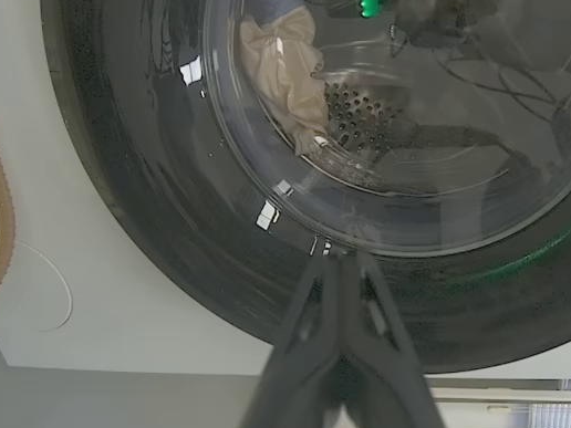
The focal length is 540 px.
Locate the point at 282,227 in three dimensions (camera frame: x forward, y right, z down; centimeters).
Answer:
(42.9, -0.2, 1.0)

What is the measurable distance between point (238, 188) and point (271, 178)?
35 mm

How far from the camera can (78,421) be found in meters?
0.782

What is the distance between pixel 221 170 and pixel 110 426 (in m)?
0.598

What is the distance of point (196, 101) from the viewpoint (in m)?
0.394

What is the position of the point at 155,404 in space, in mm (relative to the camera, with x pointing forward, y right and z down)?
(976, -217, 323)

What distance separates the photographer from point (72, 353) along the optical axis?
584 mm

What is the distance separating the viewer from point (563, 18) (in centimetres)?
33.5

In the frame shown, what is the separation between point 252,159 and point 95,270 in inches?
7.57

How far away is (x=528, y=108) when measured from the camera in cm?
37.1

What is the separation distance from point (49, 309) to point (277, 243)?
26.8 cm

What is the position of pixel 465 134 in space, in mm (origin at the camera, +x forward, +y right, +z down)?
(405, 140, -62)

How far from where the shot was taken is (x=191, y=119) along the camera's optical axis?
395 millimetres

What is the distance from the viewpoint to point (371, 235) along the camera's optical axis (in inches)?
16.92

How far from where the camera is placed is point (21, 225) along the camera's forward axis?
512 mm

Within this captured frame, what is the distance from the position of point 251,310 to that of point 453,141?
208mm

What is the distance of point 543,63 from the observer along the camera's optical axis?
35.4 cm

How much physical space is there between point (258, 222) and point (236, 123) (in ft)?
0.262
